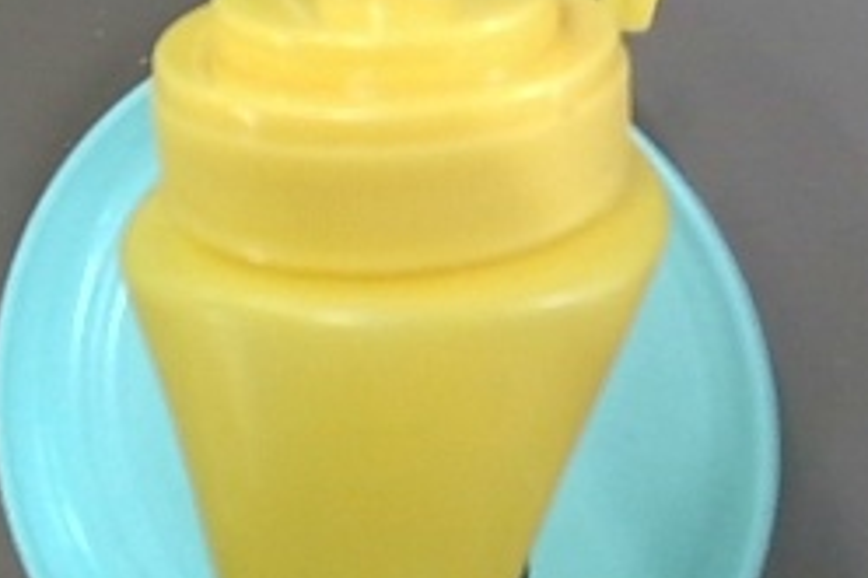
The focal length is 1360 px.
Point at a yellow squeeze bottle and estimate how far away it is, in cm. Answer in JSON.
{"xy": [393, 246], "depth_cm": 9.4}
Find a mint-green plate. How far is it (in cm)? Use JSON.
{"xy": [656, 534], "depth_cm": 32.6}
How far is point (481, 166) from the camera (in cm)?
9.4
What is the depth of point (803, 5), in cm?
32.6
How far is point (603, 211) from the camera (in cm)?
10.3
